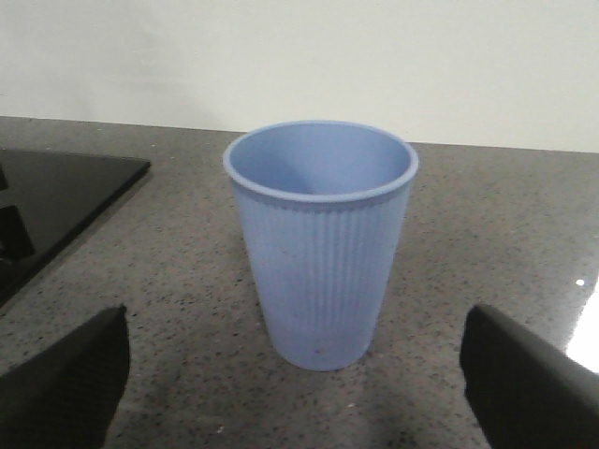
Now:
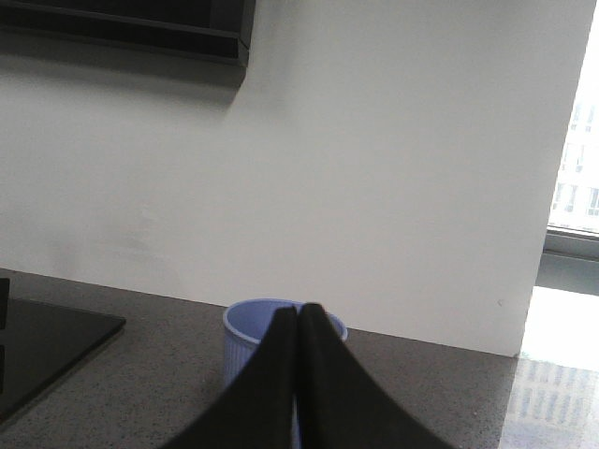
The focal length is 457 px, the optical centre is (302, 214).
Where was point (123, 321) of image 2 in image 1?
[146, 164]
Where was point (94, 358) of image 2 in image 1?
[116, 210]
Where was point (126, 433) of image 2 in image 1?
[152, 299]
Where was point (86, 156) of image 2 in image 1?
out of view
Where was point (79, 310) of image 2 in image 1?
[97, 155]
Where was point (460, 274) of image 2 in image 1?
[577, 52]
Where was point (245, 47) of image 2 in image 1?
out of view
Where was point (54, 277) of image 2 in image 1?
[73, 120]
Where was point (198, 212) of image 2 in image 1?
[212, 16]
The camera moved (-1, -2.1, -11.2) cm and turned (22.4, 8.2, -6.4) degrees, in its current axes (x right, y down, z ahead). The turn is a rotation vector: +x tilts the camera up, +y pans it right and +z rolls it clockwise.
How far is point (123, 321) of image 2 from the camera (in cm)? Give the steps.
Same point in image 1: (146, 164)
Lens distortion: small
Corrected for the turn = (146, 164) rotated by (-22.4, -8.2, 6.4) degrees = (59, 326)
Parallax in x = 59 - 123 = -64 px
Pixels from centre = 59 - 302 = -243 px
Depth = (focal length * move right - pixels from centre * move ahead) / parallax = (457 * (-1) - (-243) * (-11.2)) / (-64) = (-457 - 2721.6) / (-64) = -3178.6 / (-64) = 49.7 cm
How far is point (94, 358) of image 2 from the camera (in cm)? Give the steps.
Same point in image 1: (116, 210)
Lens distortion: small
Corrected for the turn = (116, 210) rotated by (-22.4, -8.2, 6.4) degrees = (8, 376)
Parallax in x = 8 - 94 = -86 px
Pixels from centre = 8 - 302 = -294 px
Depth = (focal length * move right - pixels from centre * move ahead) / parallax = (457 * (-1) - (-294) * (-11.2)) / (-86) = (-457 - 3292.8) / (-86) = -3749.8 / (-86) = 43.6 cm
